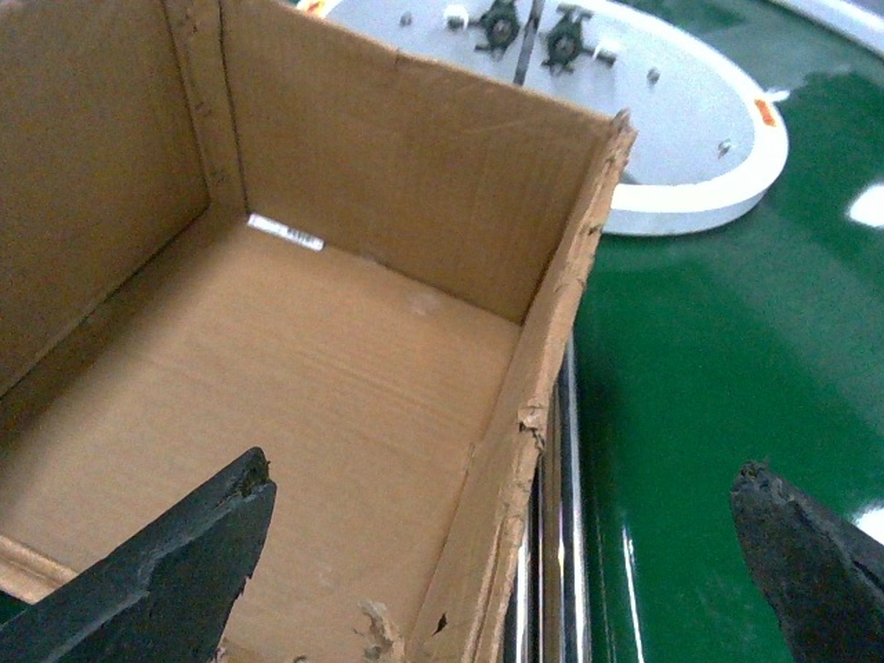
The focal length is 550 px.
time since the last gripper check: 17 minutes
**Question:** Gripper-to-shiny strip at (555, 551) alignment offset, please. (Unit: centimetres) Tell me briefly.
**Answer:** 5.6 centimeters right and 22.8 centimeters down.

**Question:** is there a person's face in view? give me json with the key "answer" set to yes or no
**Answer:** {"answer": "no"}

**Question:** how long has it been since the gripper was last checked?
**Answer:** 17 minutes

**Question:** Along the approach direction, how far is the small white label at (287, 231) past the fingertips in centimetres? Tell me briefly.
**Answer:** Approx. 38.6 centimeters.

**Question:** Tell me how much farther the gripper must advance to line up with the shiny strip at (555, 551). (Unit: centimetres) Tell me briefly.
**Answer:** Close to 16.6 centimeters.

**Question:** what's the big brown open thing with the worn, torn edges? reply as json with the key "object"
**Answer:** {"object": "cardboard box"}

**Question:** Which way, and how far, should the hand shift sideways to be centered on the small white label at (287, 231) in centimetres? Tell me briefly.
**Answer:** Best guess: 15.9 centimeters left.

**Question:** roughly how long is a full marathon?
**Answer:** about 42 kilometres

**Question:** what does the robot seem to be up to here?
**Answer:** reaching toward a container

